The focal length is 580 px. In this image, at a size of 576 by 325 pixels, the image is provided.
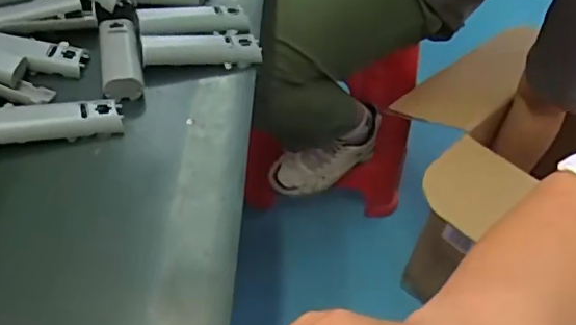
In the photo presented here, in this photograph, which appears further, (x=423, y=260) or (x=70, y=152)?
(x=423, y=260)

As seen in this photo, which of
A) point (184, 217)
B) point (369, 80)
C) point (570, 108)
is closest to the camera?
point (184, 217)

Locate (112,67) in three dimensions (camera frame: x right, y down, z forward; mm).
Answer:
(-146, -80, 474)

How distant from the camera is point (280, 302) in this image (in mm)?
1505

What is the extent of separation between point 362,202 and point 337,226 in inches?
3.47

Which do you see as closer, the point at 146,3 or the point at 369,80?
the point at 146,3

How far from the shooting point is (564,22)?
885mm

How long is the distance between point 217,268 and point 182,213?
0.047 metres

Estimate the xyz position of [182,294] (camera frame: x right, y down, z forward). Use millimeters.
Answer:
(-65, 80, 353)

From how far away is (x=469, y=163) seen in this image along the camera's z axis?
0.910 meters

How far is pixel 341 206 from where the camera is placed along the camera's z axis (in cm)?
147.6

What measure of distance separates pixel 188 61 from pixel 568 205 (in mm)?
304

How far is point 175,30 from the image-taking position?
52.7 cm

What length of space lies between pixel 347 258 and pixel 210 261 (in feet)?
3.941

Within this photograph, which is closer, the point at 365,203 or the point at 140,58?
the point at 140,58

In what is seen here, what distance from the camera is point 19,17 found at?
0.503m

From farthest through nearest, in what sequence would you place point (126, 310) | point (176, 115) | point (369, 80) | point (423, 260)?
point (369, 80)
point (423, 260)
point (176, 115)
point (126, 310)

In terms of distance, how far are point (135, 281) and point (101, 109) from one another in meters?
0.147

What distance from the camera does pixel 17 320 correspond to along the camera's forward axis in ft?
1.056

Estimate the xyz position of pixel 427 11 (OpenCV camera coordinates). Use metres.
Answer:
(0.236, -0.256, 1.023)

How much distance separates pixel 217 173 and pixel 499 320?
0.209 meters

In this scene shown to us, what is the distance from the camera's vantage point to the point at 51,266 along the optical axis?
350 mm

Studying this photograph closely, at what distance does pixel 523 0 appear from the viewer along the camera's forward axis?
1.084m
